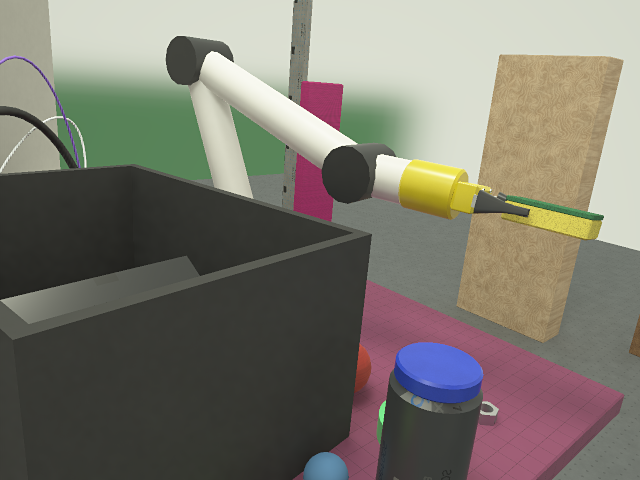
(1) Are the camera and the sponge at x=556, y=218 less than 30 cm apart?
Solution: no
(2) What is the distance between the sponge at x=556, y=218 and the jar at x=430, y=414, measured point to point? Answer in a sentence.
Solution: From the sponge at x=556, y=218 to the jar at x=430, y=414 it is 28.7 cm.
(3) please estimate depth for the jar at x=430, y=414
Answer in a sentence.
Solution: The z-distance from the camera to the jar at x=430, y=414 is 36.4 cm.
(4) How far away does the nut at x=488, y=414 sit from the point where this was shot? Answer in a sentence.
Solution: The nut at x=488, y=414 lies at roughly 56.4 cm from the camera.
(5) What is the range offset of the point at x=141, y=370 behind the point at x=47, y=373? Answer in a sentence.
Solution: From the camera, the point at x=141, y=370 is more distant than the point at x=47, y=373 by 4.5 cm.
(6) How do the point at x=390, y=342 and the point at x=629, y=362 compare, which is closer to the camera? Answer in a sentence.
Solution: Of the two, the point at x=390, y=342 and the point at x=629, y=362, the one nearest the camera is the point at x=390, y=342.
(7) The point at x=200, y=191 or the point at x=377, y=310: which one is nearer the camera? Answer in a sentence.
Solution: Comparing how far the point at x=200, y=191 and the point at x=377, y=310 are from the camera, the nearer is the point at x=200, y=191.
